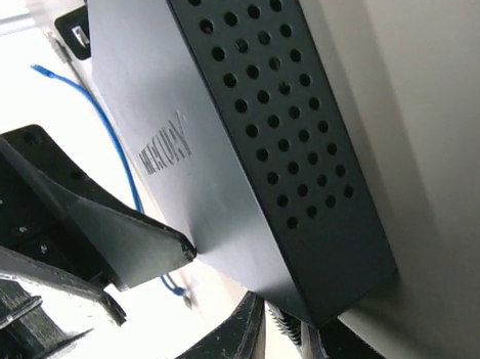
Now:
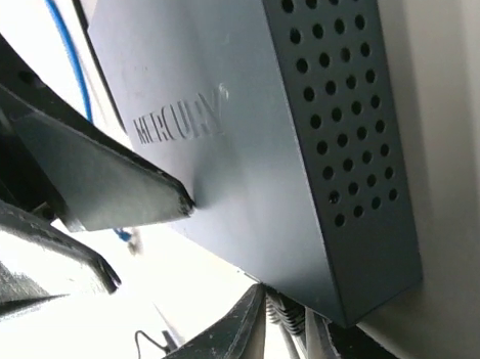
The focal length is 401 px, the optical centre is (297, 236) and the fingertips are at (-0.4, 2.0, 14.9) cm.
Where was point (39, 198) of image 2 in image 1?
[96, 269]
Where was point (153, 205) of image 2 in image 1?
[165, 255]
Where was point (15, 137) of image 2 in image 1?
[72, 221]
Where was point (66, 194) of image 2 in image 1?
[110, 261]
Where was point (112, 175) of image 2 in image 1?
[133, 237]
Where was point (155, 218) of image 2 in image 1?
[169, 267]
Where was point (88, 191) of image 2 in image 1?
[123, 255]
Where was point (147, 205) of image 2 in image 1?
[161, 256]
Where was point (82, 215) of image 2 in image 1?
[124, 276]
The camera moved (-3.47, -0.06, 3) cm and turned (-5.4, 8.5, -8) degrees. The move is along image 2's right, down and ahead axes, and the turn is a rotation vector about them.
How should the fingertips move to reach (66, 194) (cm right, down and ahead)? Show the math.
In image 1: (110, 261)
Lens distortion: small
With the camera's turn undone = (110, 261) rotated by (5.4, -8.5, 8) degrees = (32, 191)
Shift in x = 32 − 66 = -34 px
Pixels from centre = 32 − 297 = -265 px
Depth = (focal length × move right − pixels from centre × move ahead) / shift = (401 × (-3.47) − (-265) × 3) / (-34) = (-1391.47 − (-795)) / (-34) = -596.47 / (-34) = 17.5 cm
Right of the camera = (x − centre x) × depth / focal length = (66 − 297) × 17.5 / 401 = -10.1 cm
Down from the camera = (y − centre y) × depth / focal length = (194 − 236) × 17.5 / 401 = -1.8 cm
Offset = (right, down, depth) − fingertips = (-10.1, -1.8, 17.5) − (-0.4, 2.0, 14.9) = (-9.7, -3.8, 2.6) cm
Between the fingers? no
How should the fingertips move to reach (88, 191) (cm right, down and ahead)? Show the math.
In image 1: (123, 255)
Lens distortion: small
With the camera's turn undone = (123, 255) rotated by (5.4, -8.5, 8) degrees = (48, 186)
Shift in x = 48 − 88 = -40 px
Pixels from centre = 48 − 297 = -249 px
Depth = (focal length × move right − pixels from centre × move ahead) / shift = (401 × (-3.47) − (-249) × 3) / (-40) = (-1391.47 − (-747)) / (-40) = -644.47 / (-40) = 16.1 cm
Right of the camera = (x − centre x) × depth / focal length = (88 − 297) × 16.1 / 401 = -8.4 cm
Down from the camera = (y − centre y) × depth / focal length = (191 − 236) × 16.1 / 401 = -1.8 cm
Offset = (right, down, depth) − fingertips = (-8.4, -1.8, 16.1) − (-0.4, 2.0, 14.9) = (-8.0, -3.8, 1.2) cm
Between the fingers? no
